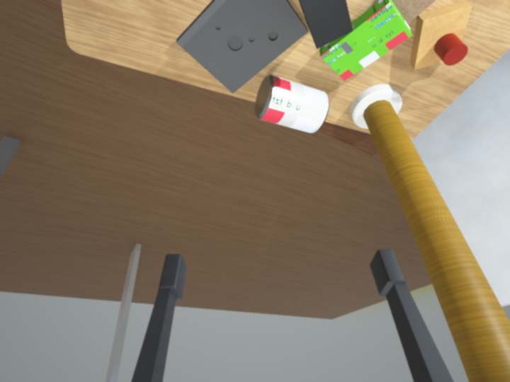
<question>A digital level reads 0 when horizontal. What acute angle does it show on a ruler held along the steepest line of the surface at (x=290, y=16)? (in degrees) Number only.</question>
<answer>0</answer>
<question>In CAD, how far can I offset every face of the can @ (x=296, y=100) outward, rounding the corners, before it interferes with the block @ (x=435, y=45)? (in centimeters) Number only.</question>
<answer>15</answer>
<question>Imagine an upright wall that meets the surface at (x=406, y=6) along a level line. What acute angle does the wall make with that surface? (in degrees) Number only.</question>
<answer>90</answer>
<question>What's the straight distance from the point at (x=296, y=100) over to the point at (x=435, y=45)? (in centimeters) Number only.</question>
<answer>23</answer>
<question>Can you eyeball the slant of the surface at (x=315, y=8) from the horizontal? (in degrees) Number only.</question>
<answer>0</answer>
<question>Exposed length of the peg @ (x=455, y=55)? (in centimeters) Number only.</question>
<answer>3</answer>
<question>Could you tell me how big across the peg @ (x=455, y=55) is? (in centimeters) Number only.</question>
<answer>3</answer>
